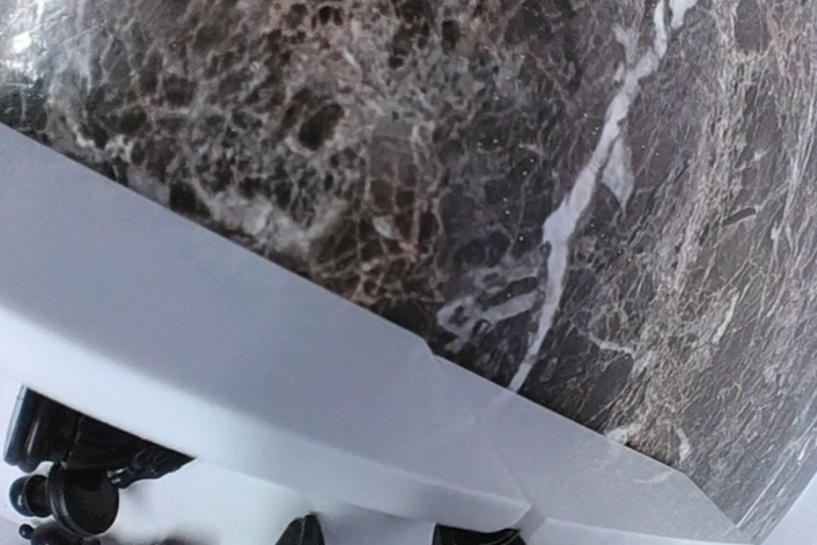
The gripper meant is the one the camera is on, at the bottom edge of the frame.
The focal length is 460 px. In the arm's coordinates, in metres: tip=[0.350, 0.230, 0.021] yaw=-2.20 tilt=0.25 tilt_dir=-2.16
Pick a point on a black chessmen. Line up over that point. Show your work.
Black chessmen: at (81, 499)
Where the gripper would land: (371, 526)
Gap right in the picture ≈ -0.054 m
Gap up in the picture ≈ 0.029 m
Picture right, in the arm's axes = (cos(yaw), sin(yaw)) = (cos(-2.20), sin(-2.20)) = (-0.589, -0.808)
Picture up, in the arm's axes = (-sin(yaw), cos(yaw)) = (0.808, -0.589)
Move = gap right * picture right + gap up * picture up = -0.054 * (-0.589, -0.808) + 0.029 * (0.808, -0.589) = (0.055, 0.027) m
New position = tip + move = (0.350, 0.230) + (0.055, 0.027) = (0.405, 0.257) m
Distance to move = sqrt(0.055^2 + 0.027^2) = 0.061 m
Lined up to begin with (within 0.02 m)? 0.061 >= 0.02, so no
